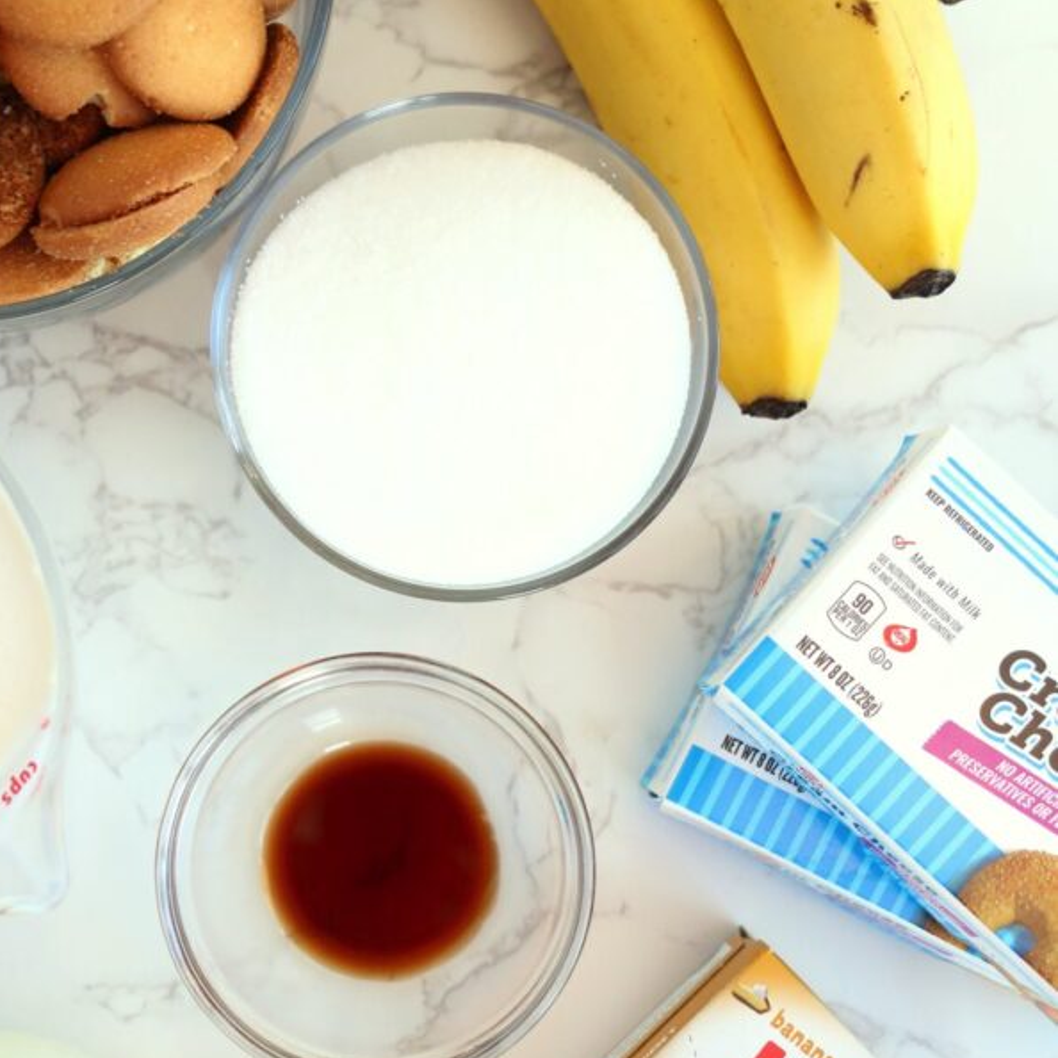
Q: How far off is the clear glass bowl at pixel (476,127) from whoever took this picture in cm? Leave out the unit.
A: 44.4
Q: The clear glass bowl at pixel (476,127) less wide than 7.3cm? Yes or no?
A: No.
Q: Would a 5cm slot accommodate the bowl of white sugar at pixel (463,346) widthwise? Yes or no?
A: No.
